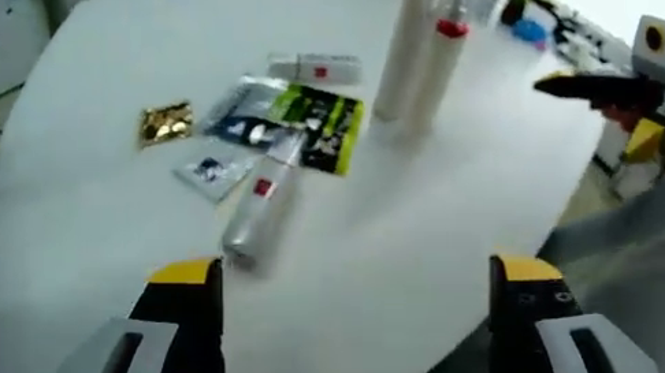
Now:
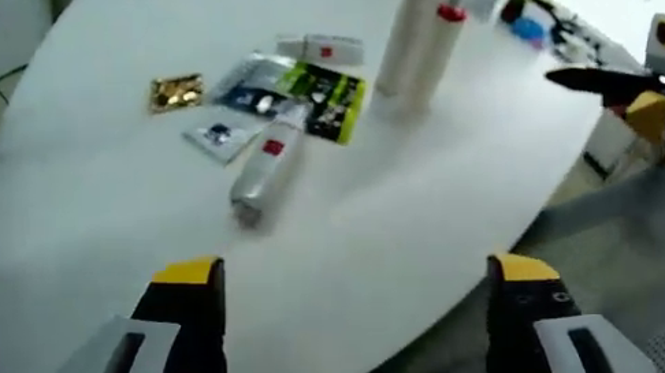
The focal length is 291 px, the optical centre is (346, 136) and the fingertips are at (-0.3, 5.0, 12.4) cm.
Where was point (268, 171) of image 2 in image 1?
[258, 215]
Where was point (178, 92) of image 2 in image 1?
[168, 122]
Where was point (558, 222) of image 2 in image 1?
[568, 245]
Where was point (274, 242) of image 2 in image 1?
[273, 287]
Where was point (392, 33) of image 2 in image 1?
[389, 54]
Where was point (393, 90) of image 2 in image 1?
[392, 115]
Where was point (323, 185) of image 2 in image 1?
[321, 221]
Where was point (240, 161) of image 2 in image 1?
[231, 202]
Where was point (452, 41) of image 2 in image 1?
[453, 60]
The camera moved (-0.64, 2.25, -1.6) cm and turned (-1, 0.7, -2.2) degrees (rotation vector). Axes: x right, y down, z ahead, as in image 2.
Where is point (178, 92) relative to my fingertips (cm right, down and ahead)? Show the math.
In image 1: (168, 122)
Lens distortion: too large to triangulate
Estimated depth ≈ 28.4 cm
Right of the camera ≈ -18.8 cm
Down from the camera ≈ -5.0 cm
From the fingertips = (right, down, depth) − fingertips = (-18.8, -5.0, 28.4) − (-0.3, 5.0, 12.4) = (-18.5, -10.0, 16.0) cm
Between the fingers? no
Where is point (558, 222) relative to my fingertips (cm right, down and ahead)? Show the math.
In image 1: (568, 245)
Lens distortion: too large to triangulate
Estimated depth ≈ 24.4 cm
Right of the camera ≈ 23.1 cm
Down from the camera ≈ 9.3 cm
From the fingertips = (right, down, depth) − fingertips = (23.1, 9.3, 24.4) − (-0.3, 5.0, 12.4) = (23.4, 4.3, 12.0) cm
Between the fingers? no
